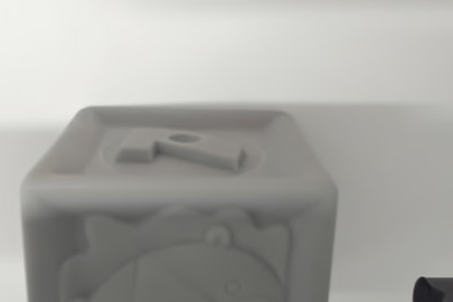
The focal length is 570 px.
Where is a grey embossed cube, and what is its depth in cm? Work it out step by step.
Position in the image: (179, 225)
Edges: (26, 257), (330, 257)
Apparent span = 330 − 26 = 304 px
Physical span ≈ 5.3 cm
Depth = focal length × physical span / apparent span = 570 × 5.3 / 304 = 9.9 cm
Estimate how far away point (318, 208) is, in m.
0.096
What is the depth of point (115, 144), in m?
0.123
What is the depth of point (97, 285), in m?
0.100
